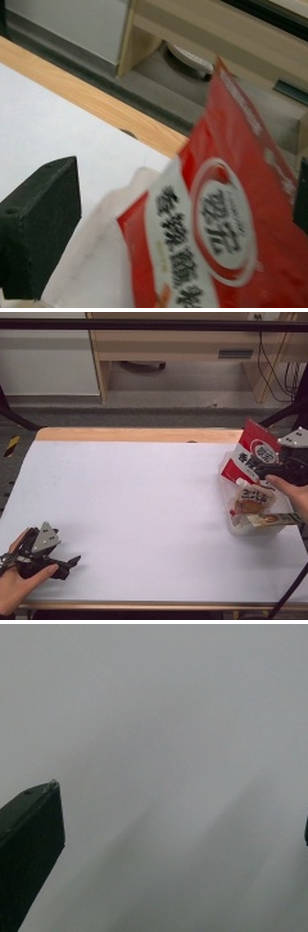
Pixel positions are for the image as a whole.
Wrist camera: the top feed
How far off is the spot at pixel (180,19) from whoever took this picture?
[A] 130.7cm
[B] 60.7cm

A

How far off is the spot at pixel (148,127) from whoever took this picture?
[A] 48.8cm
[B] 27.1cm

A

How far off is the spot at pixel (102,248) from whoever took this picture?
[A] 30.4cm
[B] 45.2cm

A

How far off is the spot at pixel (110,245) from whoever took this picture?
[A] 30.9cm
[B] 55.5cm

A

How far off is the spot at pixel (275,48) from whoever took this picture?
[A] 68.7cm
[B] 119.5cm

B

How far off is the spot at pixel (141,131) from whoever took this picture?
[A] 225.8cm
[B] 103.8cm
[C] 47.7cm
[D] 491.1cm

C

